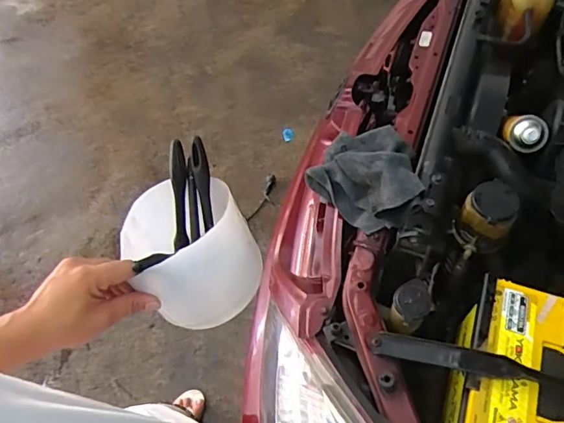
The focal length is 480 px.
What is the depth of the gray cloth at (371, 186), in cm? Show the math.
Edge pixels: (333, 140), (415, 214)
Physical span ≈ 19.3 cm
Apparent span = sqrt((415 - 333)^2 + (214 - 140)^2) = 110 px
Depth = focal length * physical span / apparent span = 480 * 19.3 / 110 = 84.2 cm
